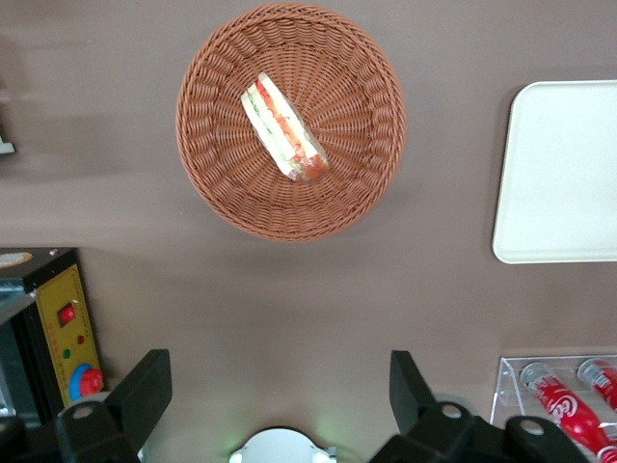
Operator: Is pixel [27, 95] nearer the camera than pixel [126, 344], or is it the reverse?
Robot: pixel [27, 95]
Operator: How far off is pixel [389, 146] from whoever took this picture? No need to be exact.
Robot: approximately 49 cm
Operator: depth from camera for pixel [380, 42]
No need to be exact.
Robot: approximately 49 cm
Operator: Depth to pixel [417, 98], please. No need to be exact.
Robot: approximately 52 cm
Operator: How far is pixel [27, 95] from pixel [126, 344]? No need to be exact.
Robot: approximately 40 cm
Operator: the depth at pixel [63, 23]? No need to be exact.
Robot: approximately 48 cm
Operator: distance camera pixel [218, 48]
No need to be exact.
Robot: approximately 45 cm
